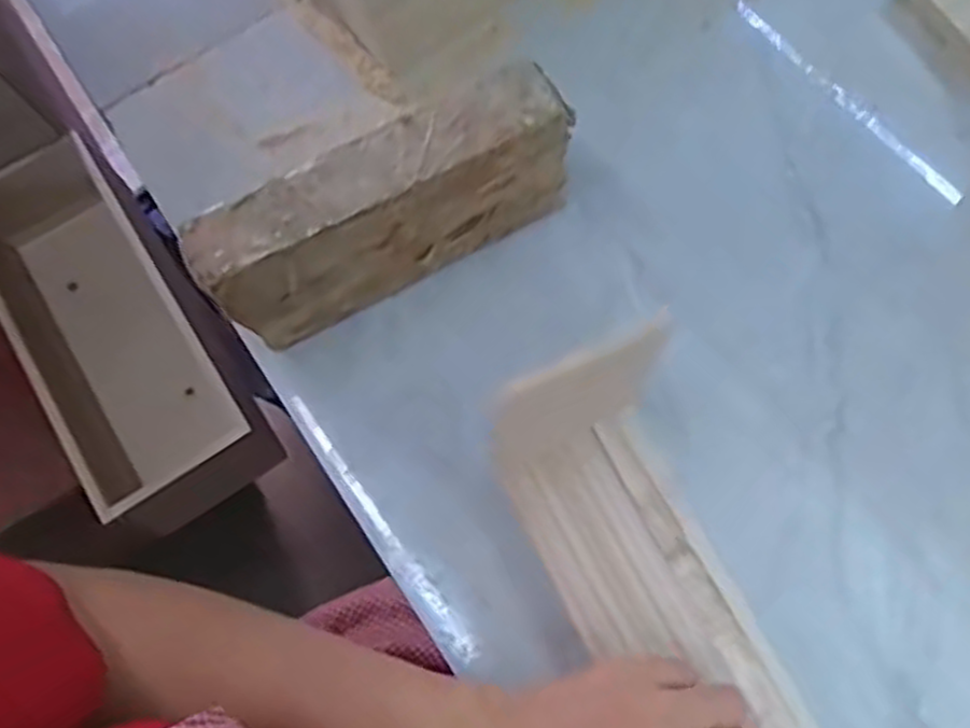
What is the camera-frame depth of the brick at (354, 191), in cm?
47.2
